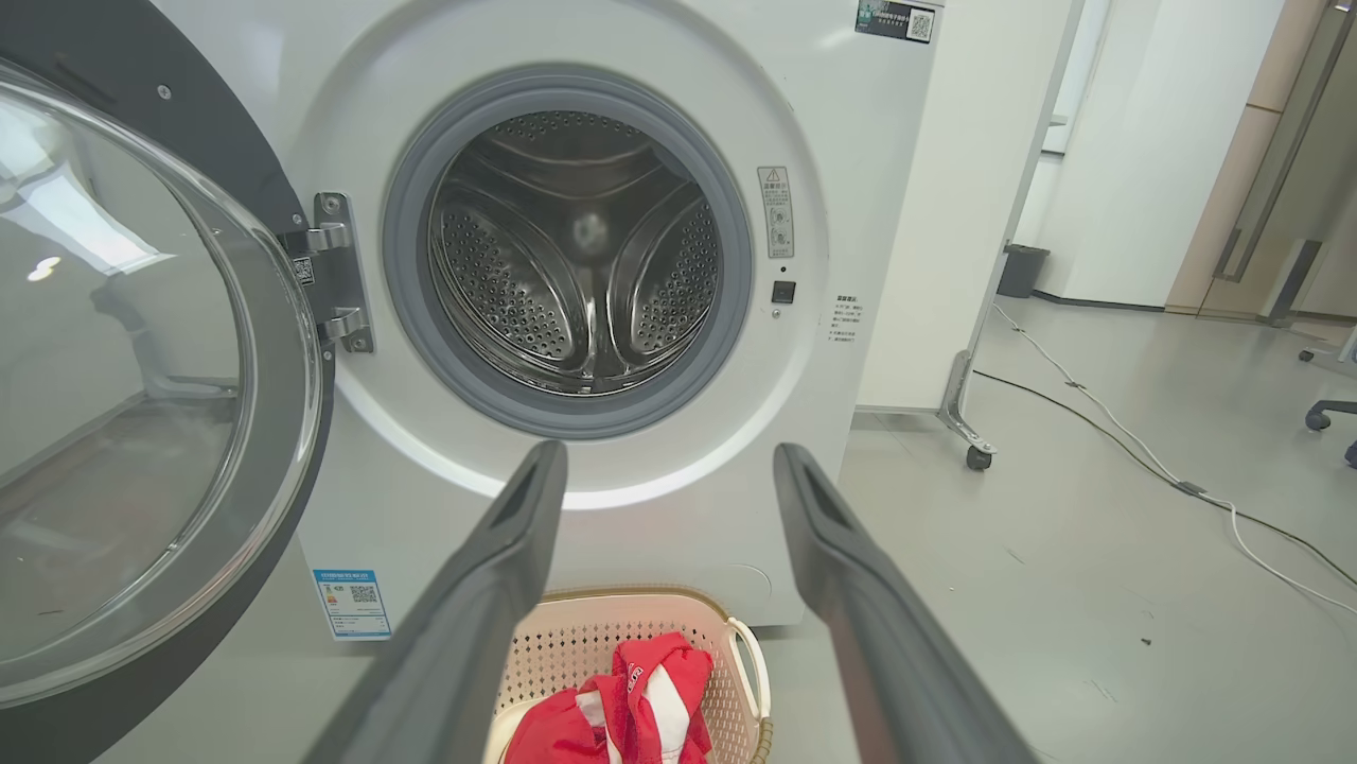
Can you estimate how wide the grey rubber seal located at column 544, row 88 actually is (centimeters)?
33.7

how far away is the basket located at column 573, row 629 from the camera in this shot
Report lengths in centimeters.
58.0

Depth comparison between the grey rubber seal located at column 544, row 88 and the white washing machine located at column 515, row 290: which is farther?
white washing machine

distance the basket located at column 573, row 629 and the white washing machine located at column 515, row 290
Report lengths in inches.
19.7

